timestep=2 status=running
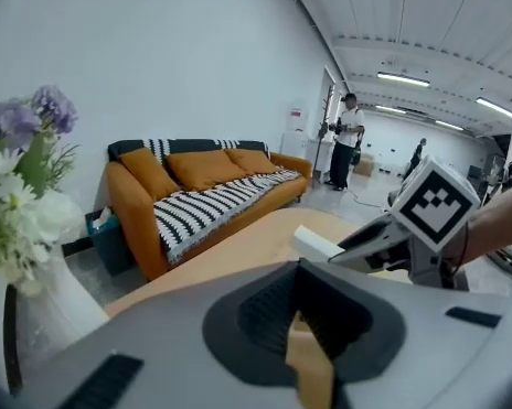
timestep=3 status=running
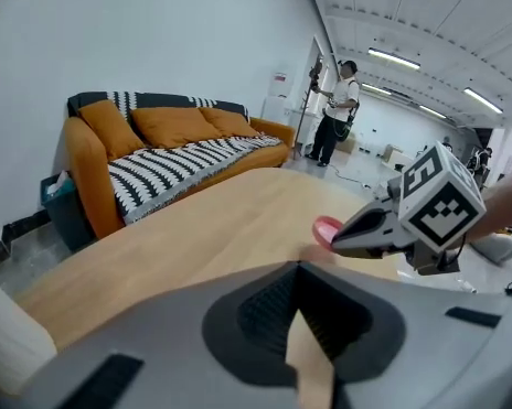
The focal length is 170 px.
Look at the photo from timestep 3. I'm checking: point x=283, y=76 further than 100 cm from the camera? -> Yep
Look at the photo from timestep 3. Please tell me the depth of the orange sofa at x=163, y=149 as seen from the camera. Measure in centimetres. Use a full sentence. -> The depth of the orange sofa at x=163, y=149 is 80.2 cm.
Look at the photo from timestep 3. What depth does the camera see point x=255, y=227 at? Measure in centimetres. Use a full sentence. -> The camera sees point x=255, y=227 at a depth of 35.1 cm.
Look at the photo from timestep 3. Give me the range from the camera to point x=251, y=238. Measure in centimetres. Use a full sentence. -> Judging by eye, point x=251, y=238 is 32.3 cm from the camera.
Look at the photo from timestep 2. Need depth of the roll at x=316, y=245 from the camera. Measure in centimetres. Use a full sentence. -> The distance from the camera to the roll at x=316, y=245 is 23.8 cm.
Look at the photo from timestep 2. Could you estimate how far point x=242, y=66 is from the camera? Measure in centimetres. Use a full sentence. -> From the lens, point x=242, y=66 is about 129.4 cm away.
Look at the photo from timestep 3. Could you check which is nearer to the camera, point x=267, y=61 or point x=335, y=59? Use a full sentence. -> Between point x=335, y=59 and point x=267, y=61, the nearer to the camera turns out to be point x=267, y=61.
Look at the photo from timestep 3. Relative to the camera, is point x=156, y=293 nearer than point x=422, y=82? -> Yep
